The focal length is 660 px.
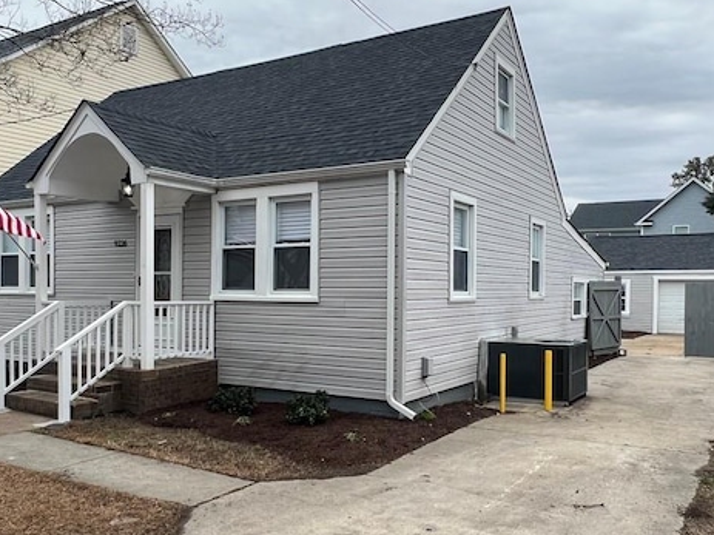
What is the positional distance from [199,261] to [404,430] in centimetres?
437

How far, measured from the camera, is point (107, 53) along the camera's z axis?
25.9 ft

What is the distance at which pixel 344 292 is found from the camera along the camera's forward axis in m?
8.89

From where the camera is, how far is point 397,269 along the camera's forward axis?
8.51 metres

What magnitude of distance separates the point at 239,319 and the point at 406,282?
9.23 ft

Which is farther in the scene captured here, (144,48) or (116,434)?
(144,48)

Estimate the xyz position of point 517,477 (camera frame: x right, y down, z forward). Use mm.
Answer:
(1522, 1990, 6107)

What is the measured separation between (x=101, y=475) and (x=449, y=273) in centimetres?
546

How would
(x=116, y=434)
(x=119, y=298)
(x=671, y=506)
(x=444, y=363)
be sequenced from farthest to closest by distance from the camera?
(x=119, y=298)
(x=444, y=363)
(x=116, y=434)
(x=671, y=506)

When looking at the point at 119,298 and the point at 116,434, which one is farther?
the point at 119,298

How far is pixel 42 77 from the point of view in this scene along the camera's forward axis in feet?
58.6

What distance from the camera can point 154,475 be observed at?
6.20 meters

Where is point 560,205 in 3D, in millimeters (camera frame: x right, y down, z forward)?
(4766, -1436, 15349)

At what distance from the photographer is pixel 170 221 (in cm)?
1071

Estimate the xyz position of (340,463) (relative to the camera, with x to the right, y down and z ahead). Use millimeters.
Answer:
(-173, 2009, 6661)

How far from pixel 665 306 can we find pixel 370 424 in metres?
23.1

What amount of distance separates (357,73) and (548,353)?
5830mm

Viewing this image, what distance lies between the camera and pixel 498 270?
37.9 ft

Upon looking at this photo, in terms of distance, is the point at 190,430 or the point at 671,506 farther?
the point at 190,430

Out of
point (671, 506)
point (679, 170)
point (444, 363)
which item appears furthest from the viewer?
point (679, 170)

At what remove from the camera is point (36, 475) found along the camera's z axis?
20.1 ft

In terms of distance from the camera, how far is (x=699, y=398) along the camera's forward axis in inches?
431

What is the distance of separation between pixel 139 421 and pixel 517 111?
8653 mm
